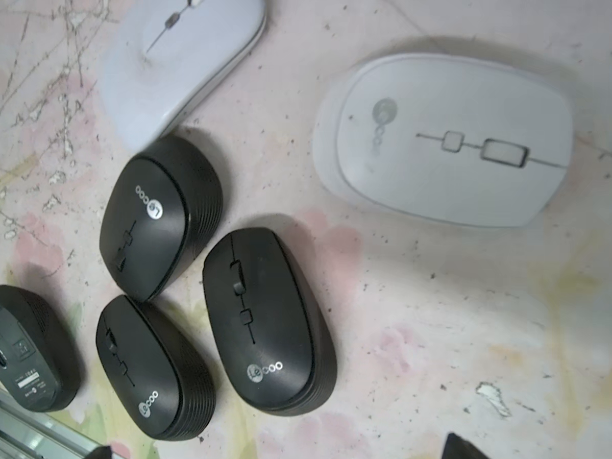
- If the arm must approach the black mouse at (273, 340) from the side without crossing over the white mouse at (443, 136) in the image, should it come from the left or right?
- left
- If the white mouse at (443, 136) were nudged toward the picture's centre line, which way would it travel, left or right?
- left
